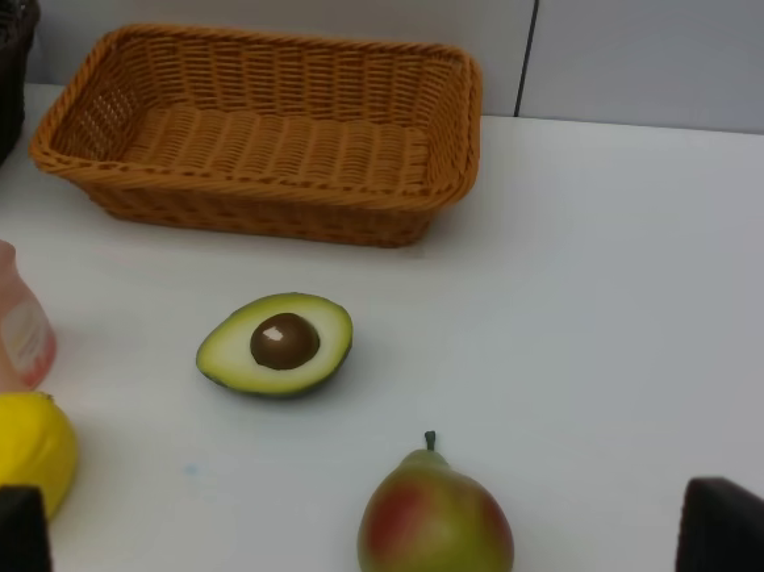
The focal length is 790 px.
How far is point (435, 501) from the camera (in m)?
0.355
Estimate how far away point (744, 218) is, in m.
0.582
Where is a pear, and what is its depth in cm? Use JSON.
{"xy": [434, 539], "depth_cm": 34.7}
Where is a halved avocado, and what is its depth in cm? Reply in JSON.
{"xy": [275, 345], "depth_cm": 44.9}
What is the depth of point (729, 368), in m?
0.485
